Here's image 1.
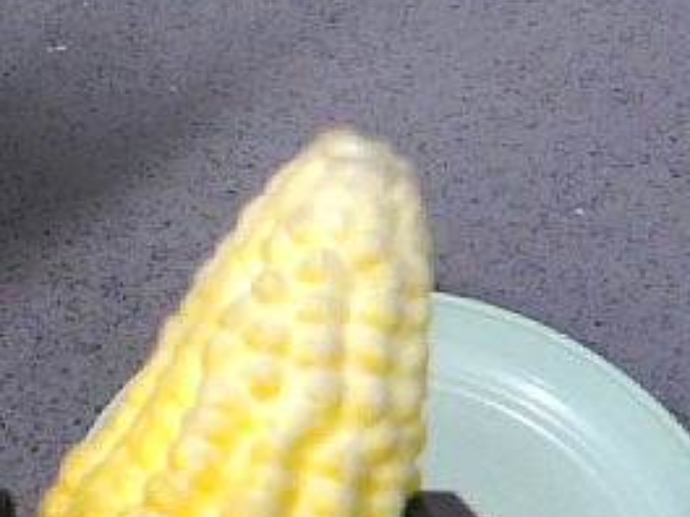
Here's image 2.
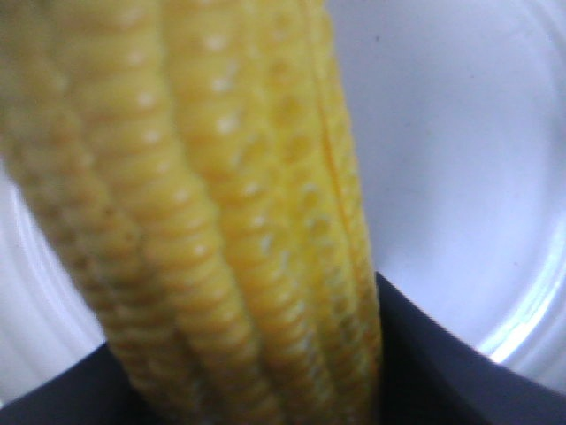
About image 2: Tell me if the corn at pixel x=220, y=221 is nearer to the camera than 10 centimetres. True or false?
True
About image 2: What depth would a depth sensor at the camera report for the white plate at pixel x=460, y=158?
It's about 11.5 centimetres away.
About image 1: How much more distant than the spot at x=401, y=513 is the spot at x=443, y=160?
by 39.1 centimetres
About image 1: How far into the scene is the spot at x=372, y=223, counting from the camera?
About 11.2 centimetres.
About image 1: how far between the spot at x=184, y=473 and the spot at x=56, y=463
Straight line: 30.3 centimetres.
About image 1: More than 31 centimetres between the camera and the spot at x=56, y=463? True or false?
True
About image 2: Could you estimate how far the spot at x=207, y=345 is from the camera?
About 6.2 centimetres.
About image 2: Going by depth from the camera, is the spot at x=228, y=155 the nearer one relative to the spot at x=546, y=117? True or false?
True
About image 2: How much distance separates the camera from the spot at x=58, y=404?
Its depth is about 6.4 centimetres.
